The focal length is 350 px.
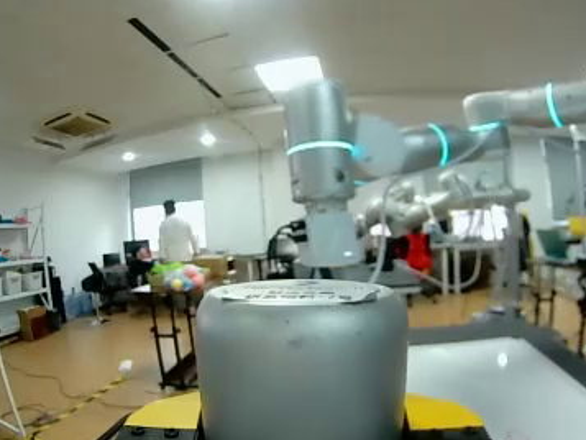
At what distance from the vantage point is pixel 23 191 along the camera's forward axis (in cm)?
381.8

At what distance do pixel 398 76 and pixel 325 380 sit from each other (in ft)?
12.691

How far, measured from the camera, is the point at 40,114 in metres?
2.965

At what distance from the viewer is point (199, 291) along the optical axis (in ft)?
7.018

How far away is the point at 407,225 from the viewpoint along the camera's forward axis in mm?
1662

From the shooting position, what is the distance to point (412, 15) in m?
2.264

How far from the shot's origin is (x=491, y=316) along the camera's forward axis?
6.987 feet

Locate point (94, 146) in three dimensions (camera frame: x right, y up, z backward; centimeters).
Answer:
(-281.7, 107.9, -429.8)

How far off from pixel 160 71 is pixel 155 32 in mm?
676

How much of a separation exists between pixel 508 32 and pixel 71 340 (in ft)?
17.909

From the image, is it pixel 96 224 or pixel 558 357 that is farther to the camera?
pixel 96 224

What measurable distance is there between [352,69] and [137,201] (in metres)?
3.989

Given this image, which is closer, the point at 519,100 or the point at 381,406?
the point at 381,406

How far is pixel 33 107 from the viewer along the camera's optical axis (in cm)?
277.8

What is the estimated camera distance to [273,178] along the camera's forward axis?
5019 millimetres

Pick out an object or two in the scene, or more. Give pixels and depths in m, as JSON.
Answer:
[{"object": "probe", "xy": [302, 381], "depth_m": 0.063}]

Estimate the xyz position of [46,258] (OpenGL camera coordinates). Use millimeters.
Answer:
(-3447, -461, -3955)

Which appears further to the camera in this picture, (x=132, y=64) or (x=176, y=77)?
(x=176, y=77)
